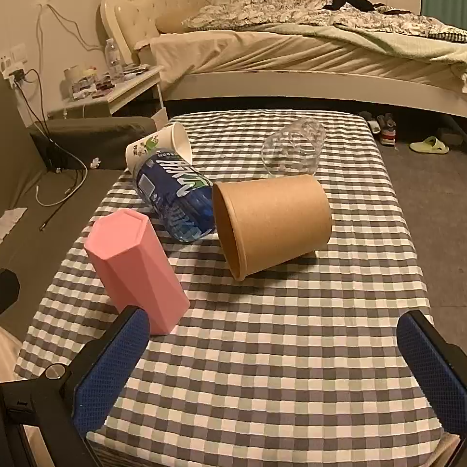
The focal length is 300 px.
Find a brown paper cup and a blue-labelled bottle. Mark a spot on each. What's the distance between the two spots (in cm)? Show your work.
Brown paper cup: pixel (268, 220), depth ≈ 23.2 cm
Blue-labelled bottle: pixel (168, 184), depth ≈ 27.9 cm
Offset in the image plane ≈ 10.5 cm
Depth offset = 27.9 − 23.2 = 4.7 cm
Distance = √(offset in the image plane² + depth offset²) = √(10.5² + 4.7²) = 11.5 cm
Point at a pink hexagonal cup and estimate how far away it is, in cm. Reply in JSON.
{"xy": [123, 246], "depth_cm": 18.0}
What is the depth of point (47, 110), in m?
0.976
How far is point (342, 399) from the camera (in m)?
0.187
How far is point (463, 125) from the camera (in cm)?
155.5
